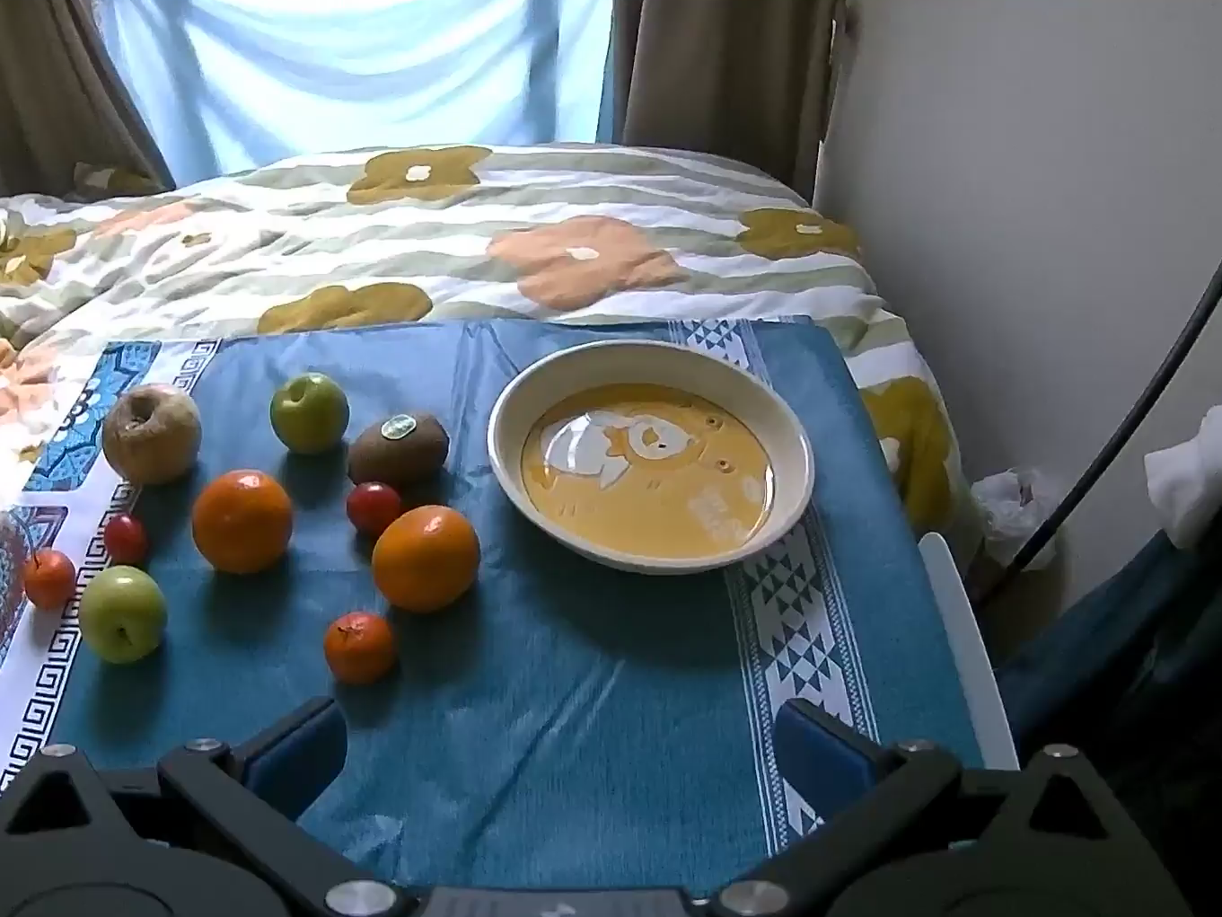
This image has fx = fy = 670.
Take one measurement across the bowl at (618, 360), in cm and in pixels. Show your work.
Real span ≈ 20.0 cm
Edge pixels: (489, 457), (813, 457)
Span in the image = 813 − 489 = 324 px
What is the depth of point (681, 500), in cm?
40.8
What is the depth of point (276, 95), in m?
1.32
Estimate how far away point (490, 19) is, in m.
1.24
